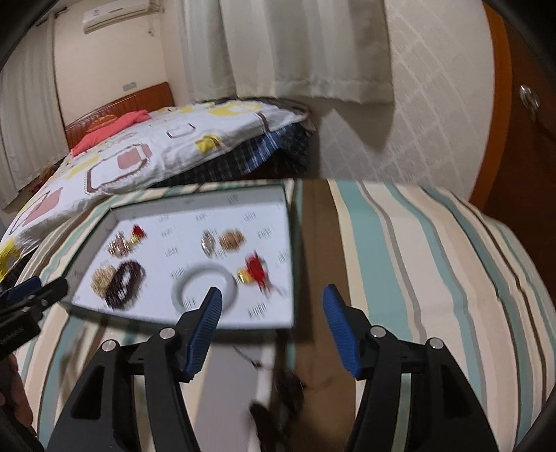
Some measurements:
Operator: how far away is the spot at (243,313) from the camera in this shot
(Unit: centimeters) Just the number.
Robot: 19.1
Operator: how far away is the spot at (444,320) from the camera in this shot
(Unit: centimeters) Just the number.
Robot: 15.0
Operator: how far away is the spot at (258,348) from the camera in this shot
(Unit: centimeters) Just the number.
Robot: 16.5
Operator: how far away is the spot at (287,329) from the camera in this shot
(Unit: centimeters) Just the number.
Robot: 17.5
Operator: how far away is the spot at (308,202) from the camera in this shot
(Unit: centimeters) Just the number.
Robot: 31.6
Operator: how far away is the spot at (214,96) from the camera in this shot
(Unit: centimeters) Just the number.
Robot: 105.7
